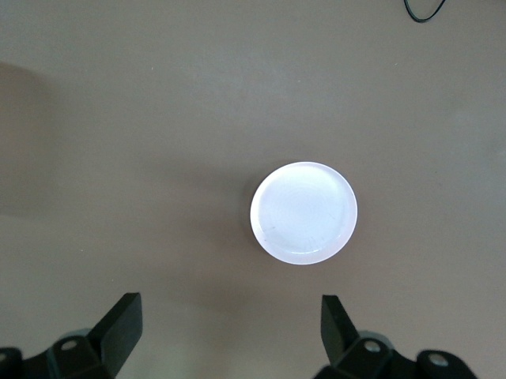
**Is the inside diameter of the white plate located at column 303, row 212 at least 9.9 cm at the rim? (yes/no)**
yes

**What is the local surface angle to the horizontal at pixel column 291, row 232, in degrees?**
about 0 deg

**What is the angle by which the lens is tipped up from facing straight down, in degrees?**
about 12 deg

